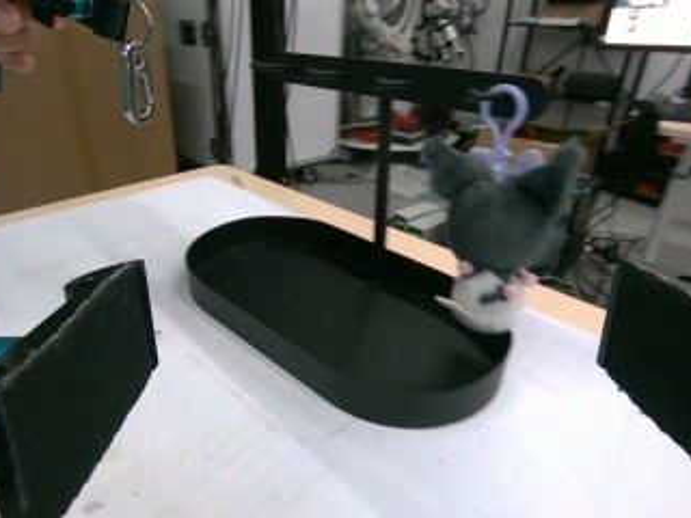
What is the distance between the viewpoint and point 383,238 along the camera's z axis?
1.359 feet

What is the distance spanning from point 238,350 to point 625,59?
2.736 metres

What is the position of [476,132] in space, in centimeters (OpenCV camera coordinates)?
(83.6, -81.1, 304.4)

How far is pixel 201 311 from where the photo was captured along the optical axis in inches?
15.28

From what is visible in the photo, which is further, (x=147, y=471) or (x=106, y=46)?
(x=106, y=46)

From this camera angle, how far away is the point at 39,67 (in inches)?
63.88

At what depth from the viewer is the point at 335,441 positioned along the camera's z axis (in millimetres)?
279

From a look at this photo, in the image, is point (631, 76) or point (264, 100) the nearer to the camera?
point (264, 100)

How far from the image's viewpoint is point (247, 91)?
1.967 m

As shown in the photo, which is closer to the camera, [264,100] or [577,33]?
[264,100]

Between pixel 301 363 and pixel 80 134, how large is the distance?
1865 millimetres

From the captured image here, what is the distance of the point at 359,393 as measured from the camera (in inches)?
11.25

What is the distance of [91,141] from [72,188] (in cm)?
20.7

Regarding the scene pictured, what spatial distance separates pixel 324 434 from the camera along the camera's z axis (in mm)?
283

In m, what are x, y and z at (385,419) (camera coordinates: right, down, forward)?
(0.024, 0.098, 0.288)

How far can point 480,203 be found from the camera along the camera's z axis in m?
0.291

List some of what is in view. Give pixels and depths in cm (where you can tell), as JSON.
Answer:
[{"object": "silver carabiner", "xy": [137, 74]}, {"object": "black oval tray", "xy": [344, 385], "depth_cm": 28.9}, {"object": "black peg stand", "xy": [385, 74], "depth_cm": 33.9}, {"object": "grey plush keychain", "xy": [499, 232], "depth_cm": 29.1}]

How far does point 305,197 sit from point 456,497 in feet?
1.625
